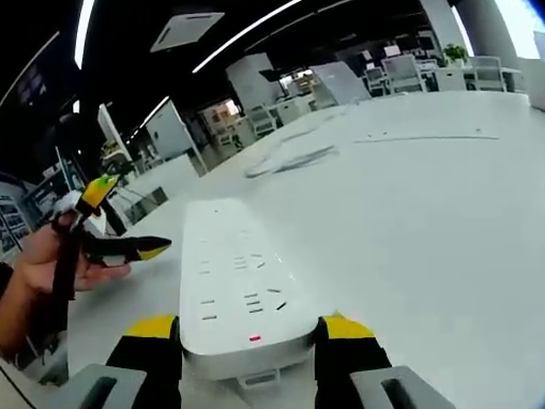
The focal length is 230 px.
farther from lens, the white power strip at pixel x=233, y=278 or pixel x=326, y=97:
Pixel x=326, y=97
